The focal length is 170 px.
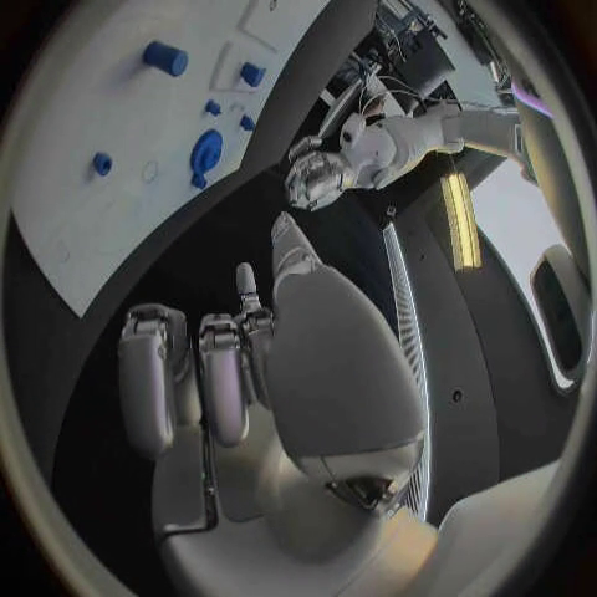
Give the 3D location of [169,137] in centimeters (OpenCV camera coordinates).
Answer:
(-13.9, -14.4, 12.2)

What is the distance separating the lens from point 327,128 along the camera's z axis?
1322mm

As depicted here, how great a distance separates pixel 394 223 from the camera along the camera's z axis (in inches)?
102.75

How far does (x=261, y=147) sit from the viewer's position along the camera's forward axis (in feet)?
1.332

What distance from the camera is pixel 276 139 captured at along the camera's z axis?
0.464 m

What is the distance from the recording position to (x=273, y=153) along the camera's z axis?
53.5 centimetres

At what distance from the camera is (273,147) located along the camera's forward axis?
0.486 metres

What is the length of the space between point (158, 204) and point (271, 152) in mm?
469

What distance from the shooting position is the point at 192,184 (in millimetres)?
222

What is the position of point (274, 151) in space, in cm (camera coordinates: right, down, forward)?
(-7.3, -43.1, 52.0)

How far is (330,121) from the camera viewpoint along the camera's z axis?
123.3 centimetres

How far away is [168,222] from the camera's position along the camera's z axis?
0.771ft

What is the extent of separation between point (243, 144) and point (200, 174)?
0.139 metres

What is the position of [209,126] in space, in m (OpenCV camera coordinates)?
(-0.119, -0.195, 0.170)
